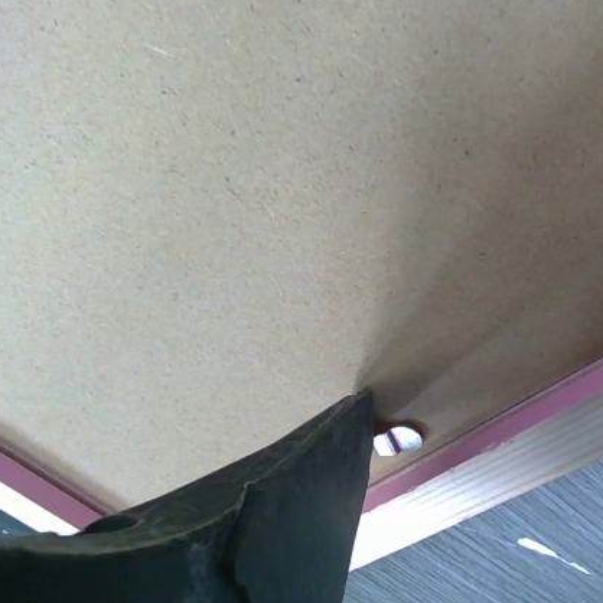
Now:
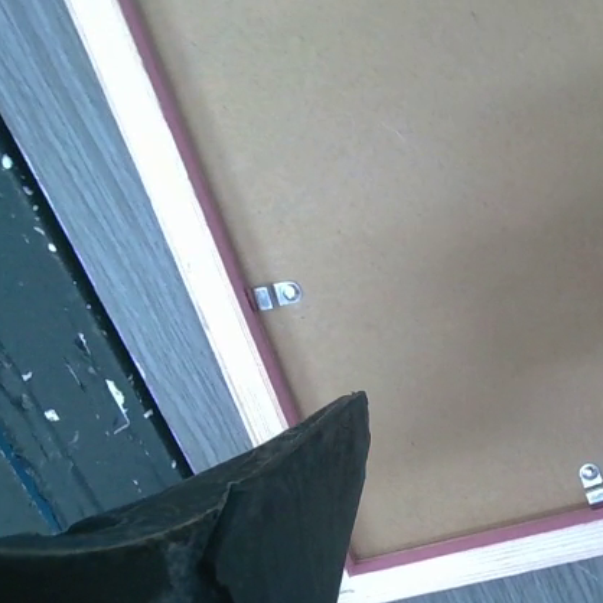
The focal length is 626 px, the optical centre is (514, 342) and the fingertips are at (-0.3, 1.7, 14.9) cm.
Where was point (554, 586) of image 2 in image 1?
[432, 546]
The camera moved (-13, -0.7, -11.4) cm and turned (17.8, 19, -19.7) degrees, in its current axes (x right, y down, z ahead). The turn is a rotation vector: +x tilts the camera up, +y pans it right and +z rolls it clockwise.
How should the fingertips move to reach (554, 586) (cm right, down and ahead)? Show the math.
Same point in image 1: (432, 546)
Lens distortion: small
Corrected for the turn = (432, 546) rotated by (-17.8, -19, 19.7) degrees = (37, 743)
Parallax in x = 37 - 554 = -517 px
Pixels from centre = 37 - 514 = -477 px
Depth = (focal length · move right - pixels from centre · move ahead) / parallax = (626 · (-13) - (-477) · (-11.4)) / (-517) = (-8138 - 5437.8) / (-517) = -13575.8 / (-517) = 26.3 cm
Right of the camera = (x - centre x) · depth / focal length = (554 - 514) · 26.3 / 626 = 1.7 cm
Down from the camera = (y - centre y) · depth / focal length = (586 - 342) · 26.3 / 626 = 10.3 cm
Offset = (right, down, depth) - fingertips = (1.7, 10.3, 26.3) - (-0.3, 1.7, 14.9) = (2.0, 8.6, 11.4) cm
Is that point where the fingertips would close? no
